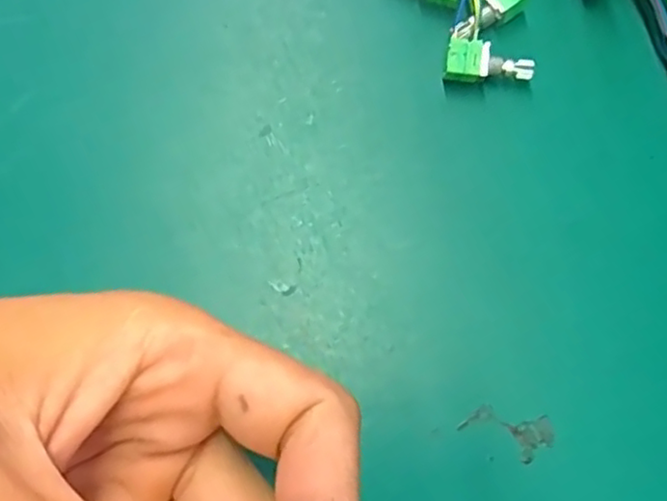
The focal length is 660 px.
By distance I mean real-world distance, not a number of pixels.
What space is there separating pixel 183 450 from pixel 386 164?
0.109 meters

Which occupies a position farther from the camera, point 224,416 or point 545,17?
point 545,17

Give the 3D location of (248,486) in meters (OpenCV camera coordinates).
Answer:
(-0.019, 0.052, 0.146)

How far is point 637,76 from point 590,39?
0.021 metres

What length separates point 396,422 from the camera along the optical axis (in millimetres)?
186

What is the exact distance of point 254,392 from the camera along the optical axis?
13.9 cm

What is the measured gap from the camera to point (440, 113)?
0.717ft

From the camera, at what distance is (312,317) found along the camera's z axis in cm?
19.6

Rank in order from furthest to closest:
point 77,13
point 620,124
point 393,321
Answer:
point 77,13 > point 620,124 > point 393,321

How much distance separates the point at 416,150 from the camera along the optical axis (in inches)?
8.44

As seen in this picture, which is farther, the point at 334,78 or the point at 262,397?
the point at 334,78

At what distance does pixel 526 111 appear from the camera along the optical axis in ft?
0.718

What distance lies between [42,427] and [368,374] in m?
0.092

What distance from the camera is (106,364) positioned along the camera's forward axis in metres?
0.134

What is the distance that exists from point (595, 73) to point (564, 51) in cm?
1.3

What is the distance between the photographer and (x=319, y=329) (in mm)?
194

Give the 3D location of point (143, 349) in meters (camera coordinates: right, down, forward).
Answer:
(-0.040, 0.021, 0.137)

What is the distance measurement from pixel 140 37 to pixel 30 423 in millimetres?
1188

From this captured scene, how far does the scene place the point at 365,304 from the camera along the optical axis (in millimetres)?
196

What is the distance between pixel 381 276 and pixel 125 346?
0.283ft

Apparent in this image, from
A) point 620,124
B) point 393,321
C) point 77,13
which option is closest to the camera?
point 393,321

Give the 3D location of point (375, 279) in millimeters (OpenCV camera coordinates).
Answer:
(13, 9, 199)

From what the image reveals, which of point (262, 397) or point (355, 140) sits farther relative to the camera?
point (355, 140)
